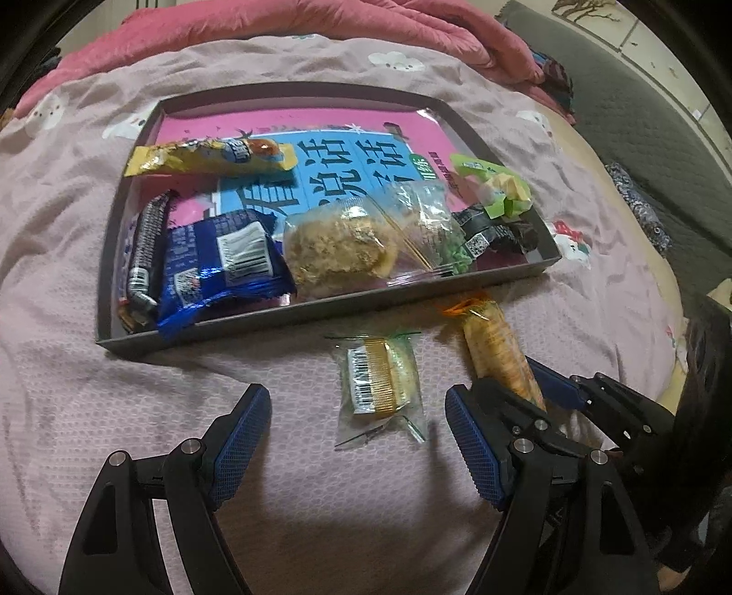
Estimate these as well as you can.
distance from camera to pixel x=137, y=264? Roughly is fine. Approximately 10 centimetres.
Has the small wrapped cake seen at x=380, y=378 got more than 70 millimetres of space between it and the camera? yep
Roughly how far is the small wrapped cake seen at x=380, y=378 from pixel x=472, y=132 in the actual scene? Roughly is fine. Roughly 27 centimetres in a straight line.
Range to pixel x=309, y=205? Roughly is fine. 17 centimetres.
